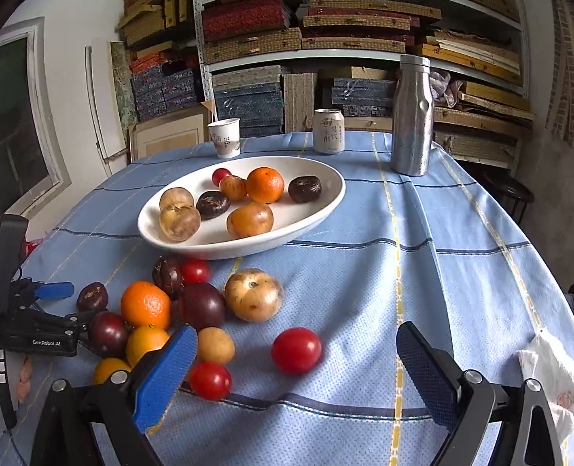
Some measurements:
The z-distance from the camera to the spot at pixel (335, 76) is one hundred sixteen centimetres.
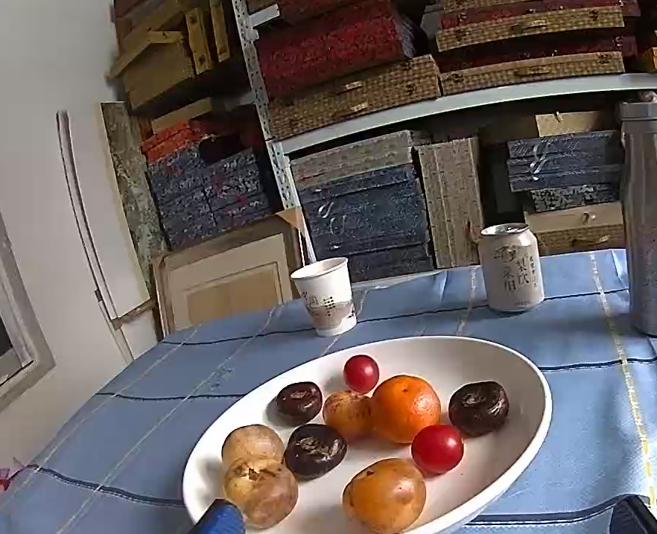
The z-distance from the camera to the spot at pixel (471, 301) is fifty-four centimetres.
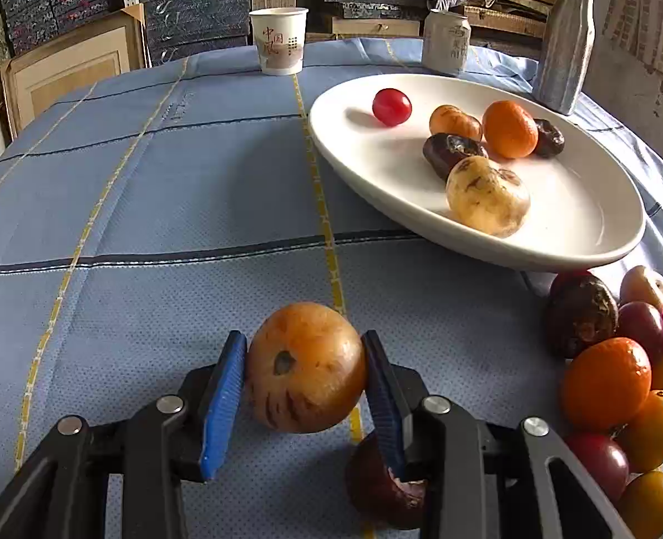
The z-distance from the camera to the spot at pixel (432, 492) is six centimetres.
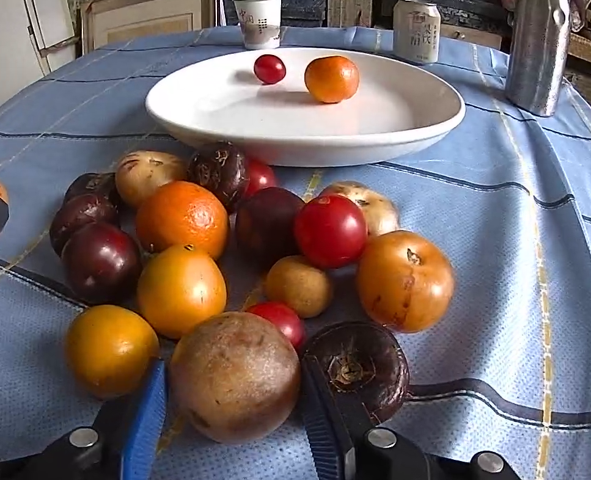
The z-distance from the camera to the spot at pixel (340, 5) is one hundred eighteen centimetres.
